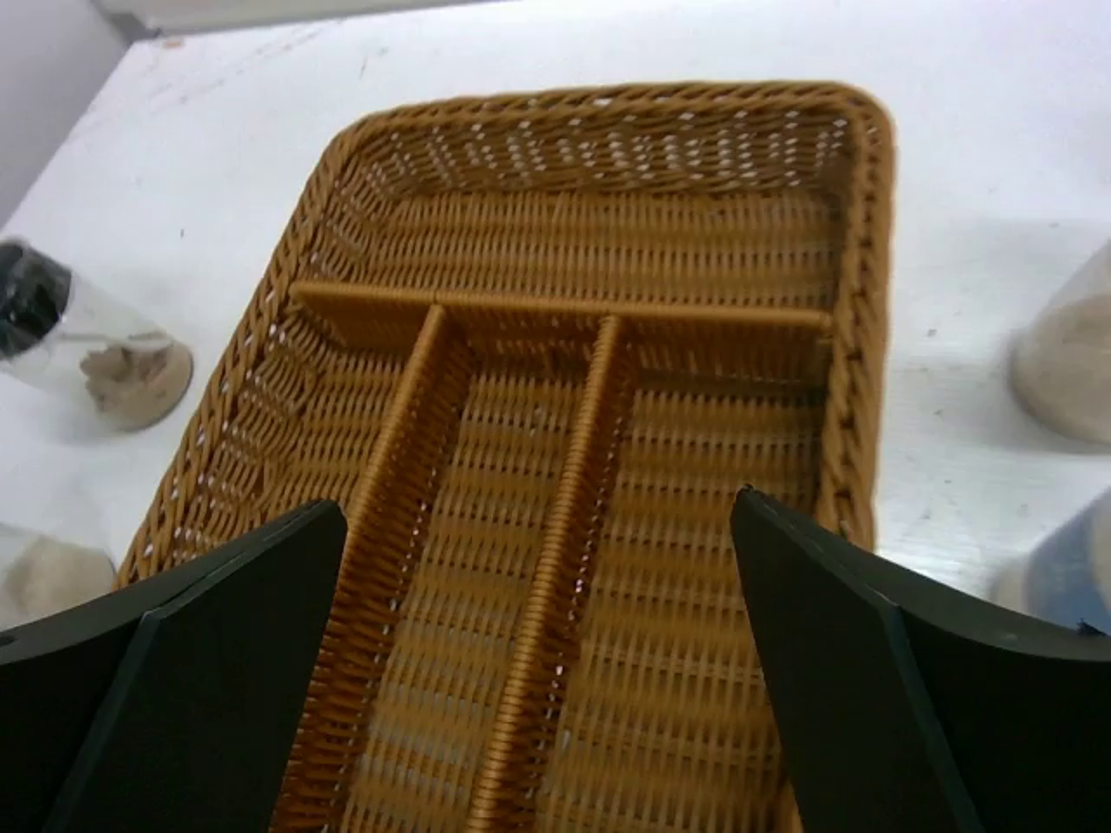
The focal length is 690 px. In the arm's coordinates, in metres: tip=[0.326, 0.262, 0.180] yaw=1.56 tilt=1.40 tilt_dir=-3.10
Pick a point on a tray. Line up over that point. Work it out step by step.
Tray: at (573, 261)
Going straight down, the gripper lands at: (650, 644)
Offset right in the image ≈ -0.023 m
Offset up in the image ≈ 0.199 m
Image right, in the arm's axes = (cos(yaw), sin(yaw)) = (cos(1.56), sin(1.56)) = (0.011, 1.000)
Image up, in the arm's axes = (-sin(yaw), cos(yaw)) = (-1.000, 0.011)
Move = offset right × image right + offset up × image up = -0.023 × (0.011, 1.000) + 0.199 × (-1.000, 0.011) = (-0.199, -0.021) m
Goal = tip + move = (0.326, 0.262) + (-0.199, -0.021) = (0.127, 0.241) m
Distance to move = √((-0.199)² + (-0.021)²) = 0.200 m
Already lined up (within 0.02 m)? 0.200 ≥ 0.02, so no
